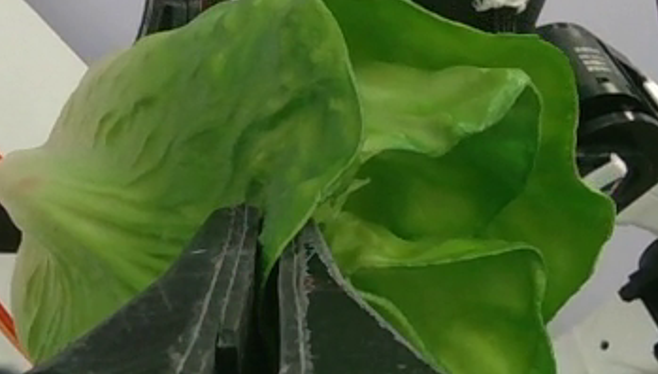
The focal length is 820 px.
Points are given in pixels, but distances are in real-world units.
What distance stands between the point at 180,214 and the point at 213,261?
3.8 cm

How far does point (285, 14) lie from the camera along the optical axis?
145 millimetres

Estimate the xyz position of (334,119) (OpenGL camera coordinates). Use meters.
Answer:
(0.001, 0.011, -0.134)

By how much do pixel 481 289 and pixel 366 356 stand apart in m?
0.09

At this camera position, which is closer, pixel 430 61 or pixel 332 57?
pixel 332 57

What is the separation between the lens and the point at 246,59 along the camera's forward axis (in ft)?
0.49

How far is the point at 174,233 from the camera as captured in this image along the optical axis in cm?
14.7

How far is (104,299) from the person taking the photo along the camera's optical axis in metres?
0.15

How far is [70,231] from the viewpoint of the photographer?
0.15 m

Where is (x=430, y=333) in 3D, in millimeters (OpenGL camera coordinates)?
(20, -29, -166)

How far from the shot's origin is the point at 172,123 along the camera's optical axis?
0.511 feet

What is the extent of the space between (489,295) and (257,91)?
6.4 centimetres

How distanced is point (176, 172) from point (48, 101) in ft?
2.29

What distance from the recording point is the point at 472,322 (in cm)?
16.8

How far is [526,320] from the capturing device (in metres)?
0.17

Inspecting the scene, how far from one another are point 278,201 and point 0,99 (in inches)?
27.09

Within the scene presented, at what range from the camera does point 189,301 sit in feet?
0.32

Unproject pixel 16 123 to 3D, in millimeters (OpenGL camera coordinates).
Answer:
(-290, 59, -741)

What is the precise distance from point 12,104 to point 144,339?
2.401 ft
